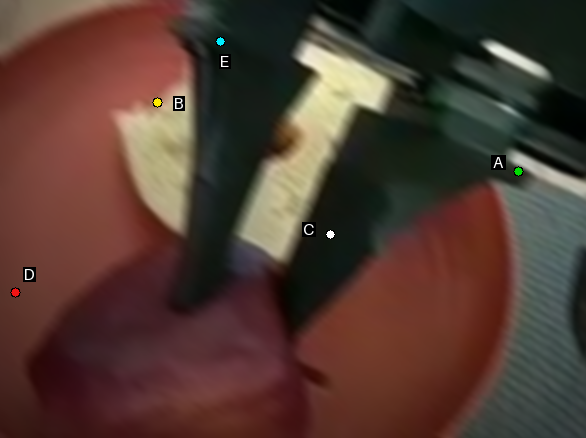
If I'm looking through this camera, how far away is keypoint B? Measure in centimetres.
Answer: 38.5 centimetres.
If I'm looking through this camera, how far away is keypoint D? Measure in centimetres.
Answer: 31.5 centimetres.
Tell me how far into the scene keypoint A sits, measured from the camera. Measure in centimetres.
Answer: 25.7 centimetres.
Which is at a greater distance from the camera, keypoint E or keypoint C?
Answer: Keypoint C.
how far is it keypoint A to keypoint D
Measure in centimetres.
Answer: 16.8 centimetres.
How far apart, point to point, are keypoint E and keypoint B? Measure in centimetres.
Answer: 15.6 centimetres.
